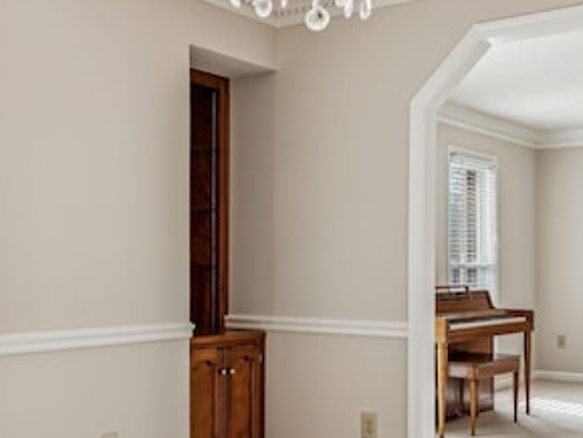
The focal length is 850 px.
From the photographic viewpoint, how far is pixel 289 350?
4364mm

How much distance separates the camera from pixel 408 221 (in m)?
4.03

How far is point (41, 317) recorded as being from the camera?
319cm

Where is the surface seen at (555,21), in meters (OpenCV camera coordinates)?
(1.10, -0.82, 3.71)

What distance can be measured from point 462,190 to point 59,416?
5324 mm

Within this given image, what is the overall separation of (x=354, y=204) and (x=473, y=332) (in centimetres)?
239

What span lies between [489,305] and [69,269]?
15.7 ft

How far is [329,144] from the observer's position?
429 centimetres

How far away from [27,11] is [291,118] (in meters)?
1.60

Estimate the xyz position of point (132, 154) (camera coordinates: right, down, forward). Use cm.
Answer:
(-69, -28, 364)

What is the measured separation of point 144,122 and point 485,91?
3886mm

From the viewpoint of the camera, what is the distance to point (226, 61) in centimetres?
428

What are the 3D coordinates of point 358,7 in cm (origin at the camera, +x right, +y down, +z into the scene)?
(31, -101, 416)

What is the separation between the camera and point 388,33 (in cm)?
414

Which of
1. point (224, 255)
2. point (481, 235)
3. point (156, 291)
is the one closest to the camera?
point (156, 291)

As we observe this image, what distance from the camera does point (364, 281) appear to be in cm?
415

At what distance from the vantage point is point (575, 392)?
814 cm

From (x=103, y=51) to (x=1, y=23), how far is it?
1.70ft

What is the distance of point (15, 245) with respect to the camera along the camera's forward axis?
3091mm

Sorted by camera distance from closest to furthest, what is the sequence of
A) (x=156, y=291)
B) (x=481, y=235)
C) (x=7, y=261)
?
1. (x=7, y=261)
2. (x=156, y=291)
3. (x=481, y=235)

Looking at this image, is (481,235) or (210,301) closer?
(210,301)

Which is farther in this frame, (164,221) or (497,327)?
(497,327)

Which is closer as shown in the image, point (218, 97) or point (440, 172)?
point (218, 97)
